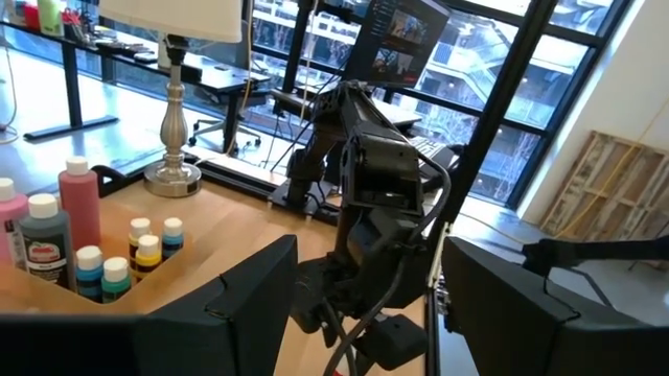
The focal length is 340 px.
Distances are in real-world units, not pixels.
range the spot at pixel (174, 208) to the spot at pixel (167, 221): 0.225 meters
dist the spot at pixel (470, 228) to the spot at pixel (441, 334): 2.601 meters
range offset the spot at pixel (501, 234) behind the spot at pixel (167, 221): 2.526 meters
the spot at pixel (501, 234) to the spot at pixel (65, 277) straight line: 3.220 meters
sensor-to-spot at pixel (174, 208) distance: 0.754 meters
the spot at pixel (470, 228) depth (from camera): 3.022 meters
